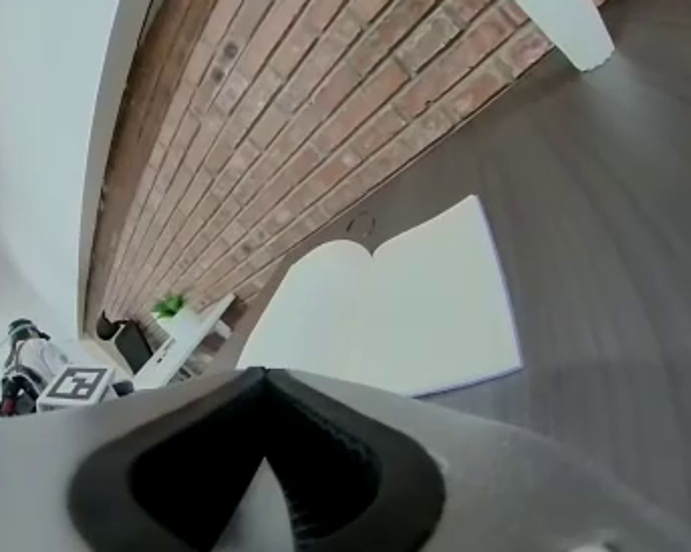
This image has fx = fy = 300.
Which one's nearer, point (105, 119) or point (234, 321)?
=> Point (105, 119).
Find a notebook and give the pixel.
=> (407, 303)
Hey, which is nearer the camera, point (81, 393) or point (152, 148)?
=> Point (81, 393).
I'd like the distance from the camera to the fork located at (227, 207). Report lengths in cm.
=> I can't answer that: there isn't a fork in the photo.
